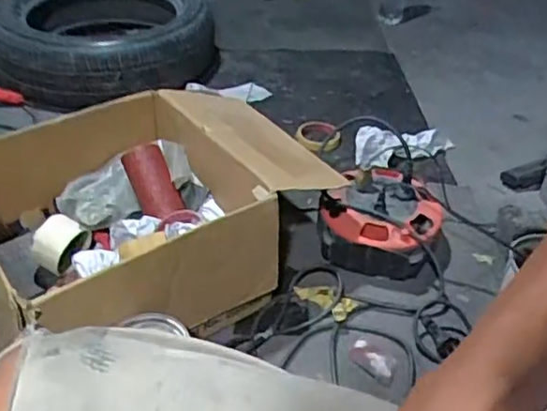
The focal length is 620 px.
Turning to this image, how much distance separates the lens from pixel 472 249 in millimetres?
1048

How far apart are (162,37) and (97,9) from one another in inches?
14.48

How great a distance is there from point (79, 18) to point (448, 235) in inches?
43.46

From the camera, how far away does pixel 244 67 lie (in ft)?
4.89

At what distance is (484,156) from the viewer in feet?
4.37

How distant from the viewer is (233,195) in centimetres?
95.0

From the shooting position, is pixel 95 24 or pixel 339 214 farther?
pixel 95 24

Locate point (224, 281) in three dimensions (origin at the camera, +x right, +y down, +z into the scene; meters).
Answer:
(-0.064, 0.100, 0.807)

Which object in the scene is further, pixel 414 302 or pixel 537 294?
pixel 414 302

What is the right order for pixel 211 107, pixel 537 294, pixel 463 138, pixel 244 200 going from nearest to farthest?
pixel 537 294, pixel 244 200, pixel 211 107, pixel 463 138

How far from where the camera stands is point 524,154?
4.442ft

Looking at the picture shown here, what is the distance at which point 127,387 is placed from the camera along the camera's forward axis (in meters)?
0.32

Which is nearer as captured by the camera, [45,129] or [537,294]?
[537,294]

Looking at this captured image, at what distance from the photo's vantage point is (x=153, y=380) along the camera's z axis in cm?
33.2

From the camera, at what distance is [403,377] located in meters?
0.85

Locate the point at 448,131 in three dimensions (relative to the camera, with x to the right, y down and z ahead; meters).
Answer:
(0.361, -0.152, 1.276)

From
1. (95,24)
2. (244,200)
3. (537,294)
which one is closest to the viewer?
(537,294)

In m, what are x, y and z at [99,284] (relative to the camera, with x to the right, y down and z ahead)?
(-0.205, 0.093, 0.732)

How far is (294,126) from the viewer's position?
52.40 inches

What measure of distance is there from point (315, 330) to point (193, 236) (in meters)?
0.27

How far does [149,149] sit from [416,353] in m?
0.52

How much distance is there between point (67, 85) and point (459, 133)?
0.85m

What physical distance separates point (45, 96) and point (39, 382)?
1.21m
